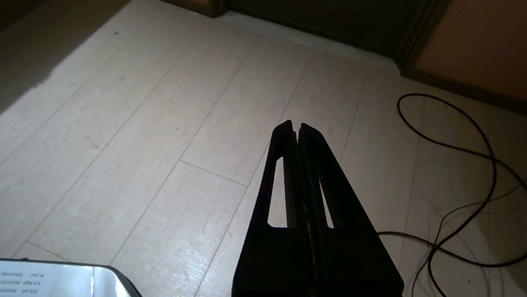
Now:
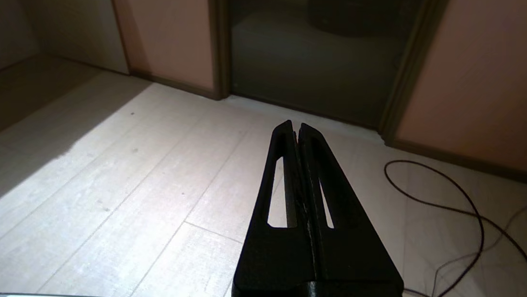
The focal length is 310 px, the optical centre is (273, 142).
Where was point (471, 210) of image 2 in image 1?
[486, 152]
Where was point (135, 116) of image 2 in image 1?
[119, 37]
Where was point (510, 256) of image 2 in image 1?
[519, 202]
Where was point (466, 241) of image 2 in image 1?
[476, 186]
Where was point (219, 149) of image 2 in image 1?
[216, 77]
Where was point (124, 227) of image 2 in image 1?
[116, 166]
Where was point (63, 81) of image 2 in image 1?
out of view
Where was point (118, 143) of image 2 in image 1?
[103, 70]
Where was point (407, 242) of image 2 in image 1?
[414, 185]
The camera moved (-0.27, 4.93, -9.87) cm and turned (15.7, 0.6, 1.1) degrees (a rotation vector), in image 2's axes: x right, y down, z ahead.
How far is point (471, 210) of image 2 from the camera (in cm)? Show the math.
In image 1: (486, 152)
Lens distortion: small
Without the rotation = (486, 152) rotated by (-15.7, -0.6, -1.1) degrees = (492, 235)
Parallax in y = 235 - 210 = 25 px
Pixels from centre = 235 - 142 = 93 px
Depth = (focal length * move down - pixels from centre * move ahead) / parallax = (310 * 4.93 - 93 * (-9.87)) / 25 = (1528.3 - (-917.91)) / 25 = 2446.21 / 25 = 97.8 cm
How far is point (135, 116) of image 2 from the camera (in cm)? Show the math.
In image 1: (119, 37)
Lens distortion: small
Without the rotation = (119, 37) rotated by (-15.7, -0.6, -1.1) degrees = (122, 128)
Parallax in x = 122 - 135 = -13 px
Pixels from centre = 122 - 273 = -151 px
Depth = (focal length * move right - pixels from centre * move ahead) / parallax = (310 * (-0.27) - (-151) * (-9.87)) / (-13) = (-83.7 - 1490.37) / (-13) = -1574.07 / (-13) = 121.1 cm
